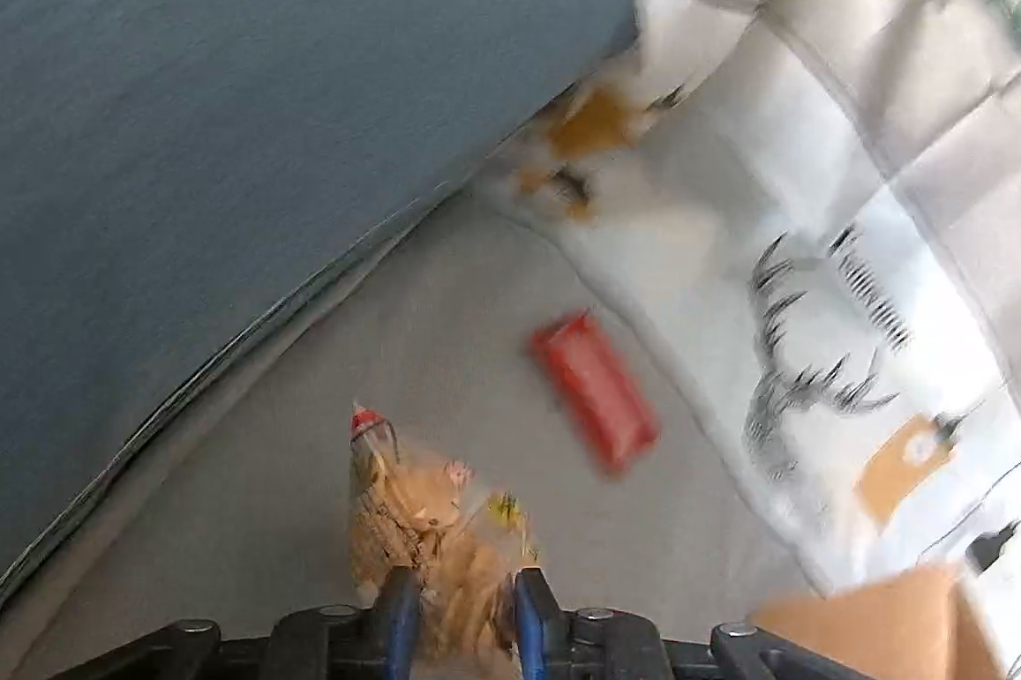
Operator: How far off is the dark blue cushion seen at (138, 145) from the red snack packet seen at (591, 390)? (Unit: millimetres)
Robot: 268 millimetres
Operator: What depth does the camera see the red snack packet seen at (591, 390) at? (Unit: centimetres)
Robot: 32.3 centimetres
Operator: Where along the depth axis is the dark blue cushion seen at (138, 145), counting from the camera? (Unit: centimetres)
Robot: 7.8 centimetres
